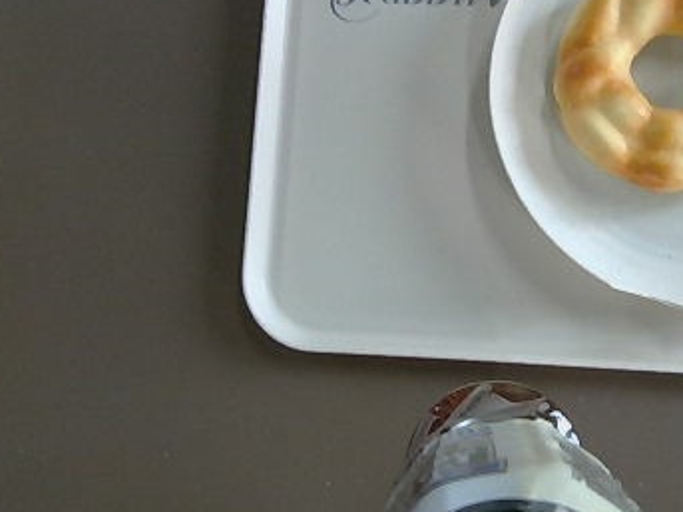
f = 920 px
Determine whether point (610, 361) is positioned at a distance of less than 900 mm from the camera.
yes
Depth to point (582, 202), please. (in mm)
approximately 414 mm
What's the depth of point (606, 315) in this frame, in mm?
approximately 412 mm
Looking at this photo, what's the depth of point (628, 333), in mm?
approximately 409 mm
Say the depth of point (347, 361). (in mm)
approximately 435 mm
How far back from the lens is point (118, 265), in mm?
approximately 459 mm
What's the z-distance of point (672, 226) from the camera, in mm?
approximately 406 mm
